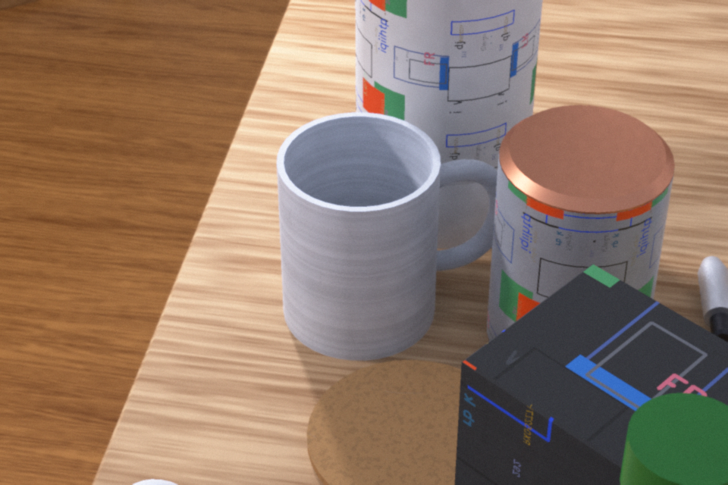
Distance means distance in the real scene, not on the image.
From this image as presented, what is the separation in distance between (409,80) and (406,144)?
30mm

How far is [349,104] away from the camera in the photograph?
0.873 m

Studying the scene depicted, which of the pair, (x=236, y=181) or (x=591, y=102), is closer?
(x=236, y=181)

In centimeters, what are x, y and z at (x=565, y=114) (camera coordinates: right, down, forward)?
(8.8, -5.6, 67.7)

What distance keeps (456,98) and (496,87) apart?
0.019 m

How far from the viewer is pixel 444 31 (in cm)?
69.5

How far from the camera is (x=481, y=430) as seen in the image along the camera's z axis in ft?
1.610

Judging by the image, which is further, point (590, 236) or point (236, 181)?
point (236, 181)

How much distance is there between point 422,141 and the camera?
2.300 ft

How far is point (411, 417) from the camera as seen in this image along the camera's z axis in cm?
68.4

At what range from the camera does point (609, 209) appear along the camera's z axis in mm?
631

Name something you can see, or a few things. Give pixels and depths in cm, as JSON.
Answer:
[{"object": "plug", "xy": [714, 295], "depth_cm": 73.0}, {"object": "coaster", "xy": [387, 426], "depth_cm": 67.9}]

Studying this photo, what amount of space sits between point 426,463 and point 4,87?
1450mm

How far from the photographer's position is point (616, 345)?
1.591ft

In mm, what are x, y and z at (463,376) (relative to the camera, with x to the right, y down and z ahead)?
(31, 42, 483)

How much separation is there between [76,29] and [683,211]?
144.1 centimetres

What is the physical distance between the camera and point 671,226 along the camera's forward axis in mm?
791

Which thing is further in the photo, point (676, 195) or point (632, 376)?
point (676, 195)
